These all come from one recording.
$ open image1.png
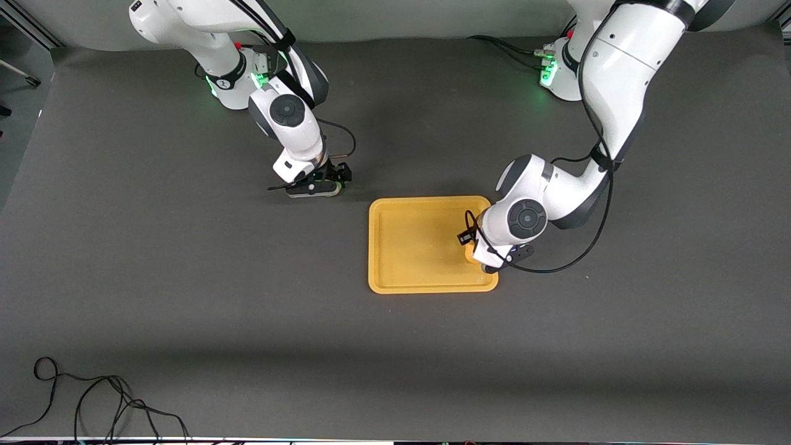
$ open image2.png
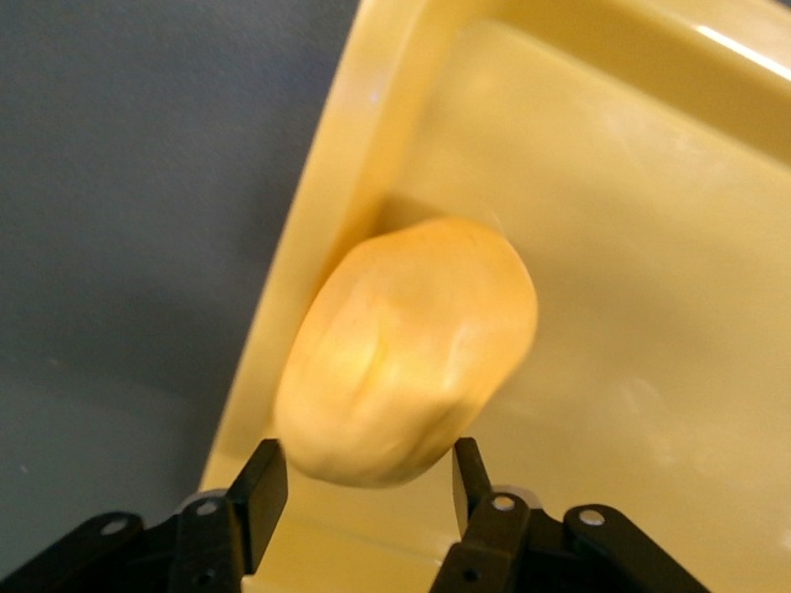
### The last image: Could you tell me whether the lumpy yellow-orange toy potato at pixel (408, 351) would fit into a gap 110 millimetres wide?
yes

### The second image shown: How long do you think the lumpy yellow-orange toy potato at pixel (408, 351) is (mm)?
88 millimetres

